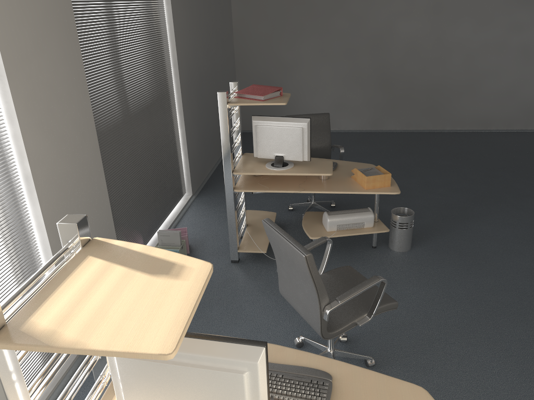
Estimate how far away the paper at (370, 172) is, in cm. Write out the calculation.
Edges: (357, 169), (384, 174)
Physical size ≈ 23.0 cm
Size in the image = √((384 − 357)² + (174 − 169)²) = 27 px
Focal length ≈ 460 px
Distance from the camera = focal length × physical size / size in the image = 460 × 23.0 / 27 = 391.9 cm
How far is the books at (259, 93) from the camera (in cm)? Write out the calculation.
Edges: (237, 91), (282, 95)
Physical size ≈ 37.9 cm
Size in the image = √((282 − 237)² + (95 − 91)²) = 45 px
Distance from the camera = focal length × physical size / size in the image = 460 × 37.9 / 45 = 387.4 cm
